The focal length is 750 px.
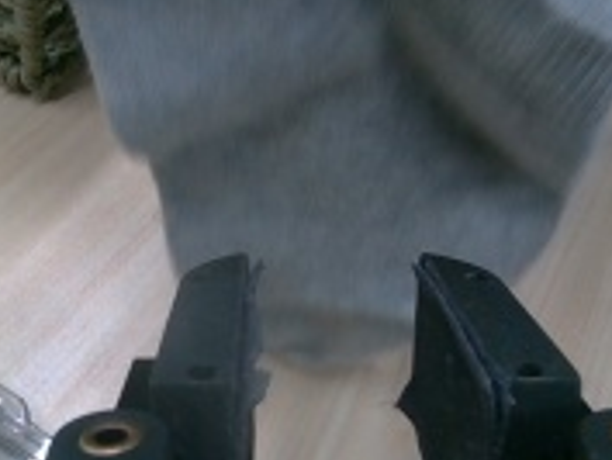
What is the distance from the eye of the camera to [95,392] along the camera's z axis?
0.161 meters

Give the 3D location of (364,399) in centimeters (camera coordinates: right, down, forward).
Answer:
(1.4, 4.0, 17.8)

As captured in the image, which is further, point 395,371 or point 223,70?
point 395,371

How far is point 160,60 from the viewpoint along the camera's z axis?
136 mm

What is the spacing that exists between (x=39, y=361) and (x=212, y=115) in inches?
2.74

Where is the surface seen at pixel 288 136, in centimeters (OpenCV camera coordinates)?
(-0.4, -1.8, 14.4)

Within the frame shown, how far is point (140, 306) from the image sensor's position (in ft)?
0.584

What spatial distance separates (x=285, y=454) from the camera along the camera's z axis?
0.537 ft

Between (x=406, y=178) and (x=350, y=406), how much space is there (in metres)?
0.059

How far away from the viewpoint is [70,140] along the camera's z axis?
206mm

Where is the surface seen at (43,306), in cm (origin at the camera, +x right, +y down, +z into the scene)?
(-6.1, 1.8, 17.1)

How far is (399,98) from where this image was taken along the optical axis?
148mm

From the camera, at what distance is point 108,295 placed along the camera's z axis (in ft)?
0.582

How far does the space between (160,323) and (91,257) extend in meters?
0.025

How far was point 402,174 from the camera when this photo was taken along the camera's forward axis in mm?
149

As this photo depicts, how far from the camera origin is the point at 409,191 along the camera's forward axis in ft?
0.491

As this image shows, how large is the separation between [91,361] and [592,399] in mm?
127

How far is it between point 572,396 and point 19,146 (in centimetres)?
17.1

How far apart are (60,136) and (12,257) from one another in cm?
4.3
